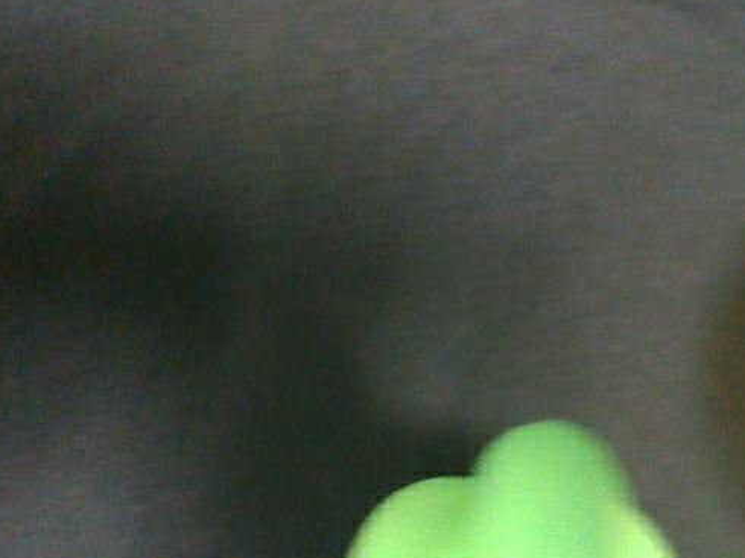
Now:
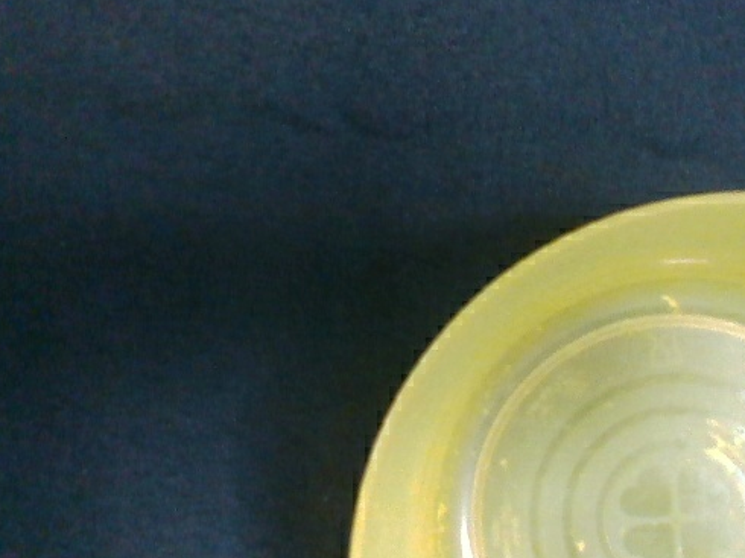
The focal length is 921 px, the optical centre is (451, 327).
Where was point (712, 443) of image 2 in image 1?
out of view
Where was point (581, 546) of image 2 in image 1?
out of view
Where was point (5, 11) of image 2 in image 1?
out of view
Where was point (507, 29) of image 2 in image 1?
out of view
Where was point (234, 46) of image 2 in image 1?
out of view
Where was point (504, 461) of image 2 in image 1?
out of view
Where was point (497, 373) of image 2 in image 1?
out of view
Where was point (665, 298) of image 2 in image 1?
out of view
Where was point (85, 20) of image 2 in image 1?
out of view
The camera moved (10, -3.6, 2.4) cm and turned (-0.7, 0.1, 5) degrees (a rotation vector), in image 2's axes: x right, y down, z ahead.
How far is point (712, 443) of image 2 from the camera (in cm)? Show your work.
Match in image 1: out of view, so can't triangulate
Depth by eye ≈ 18.8 cm
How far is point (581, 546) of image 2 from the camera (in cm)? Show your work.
Match in image 1: out of view, so can't triangulate
Depth by eye ≈ 18.9 cm
